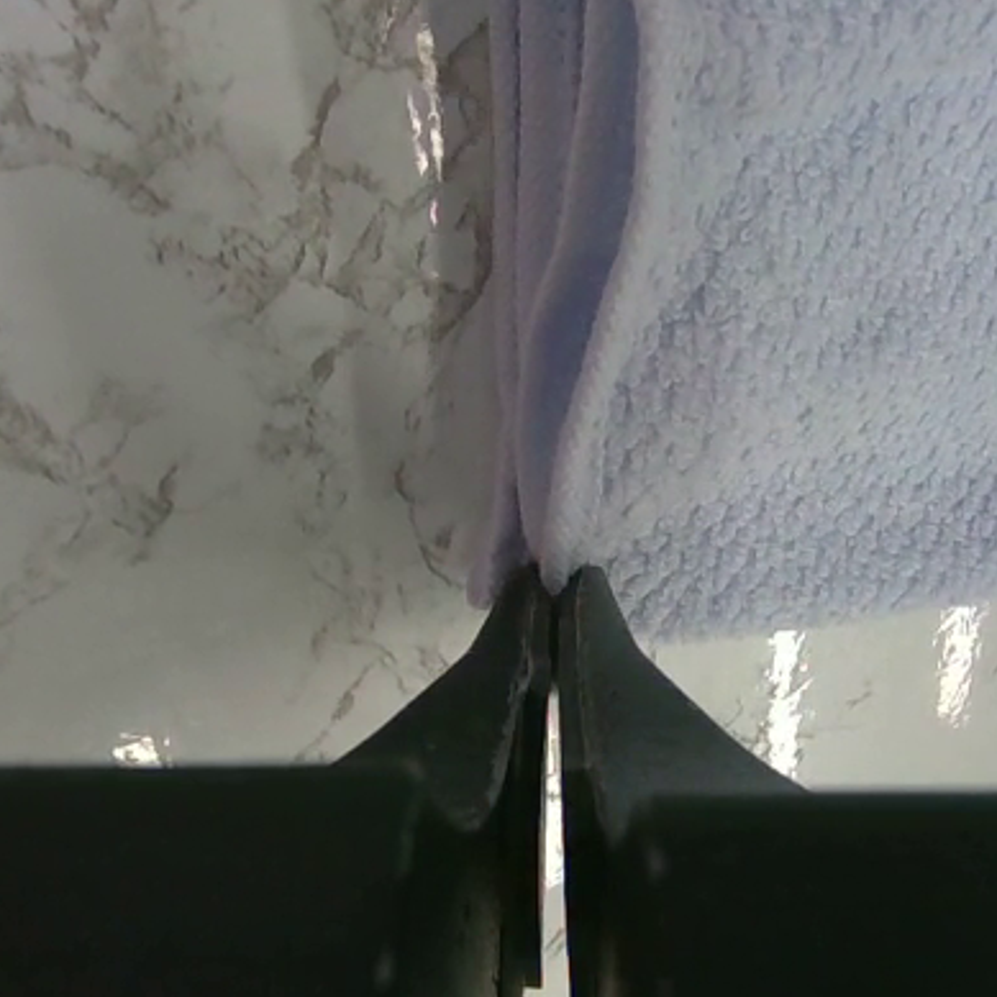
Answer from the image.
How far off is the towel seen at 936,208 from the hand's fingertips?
roughly 3.2 in
